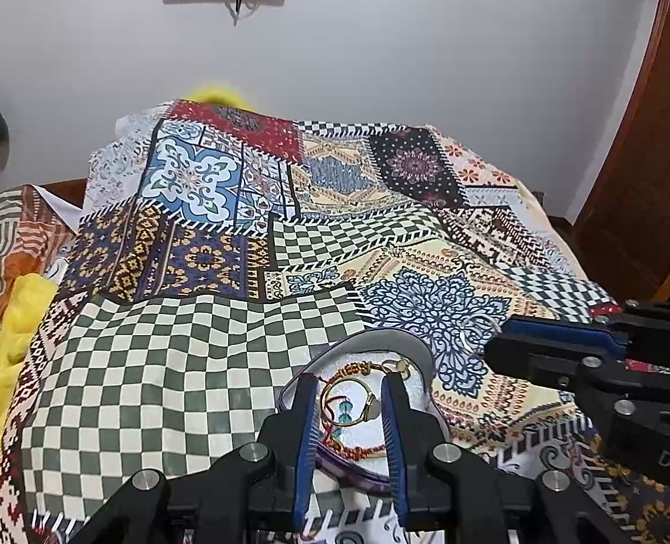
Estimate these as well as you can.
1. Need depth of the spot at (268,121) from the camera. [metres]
0.668m
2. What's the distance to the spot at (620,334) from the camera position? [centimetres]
11.7cm
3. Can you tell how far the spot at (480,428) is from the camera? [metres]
0.207m
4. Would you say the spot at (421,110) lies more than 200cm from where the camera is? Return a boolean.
false
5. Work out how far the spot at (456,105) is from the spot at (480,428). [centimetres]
148.2cm
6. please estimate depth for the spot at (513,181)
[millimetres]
646mm
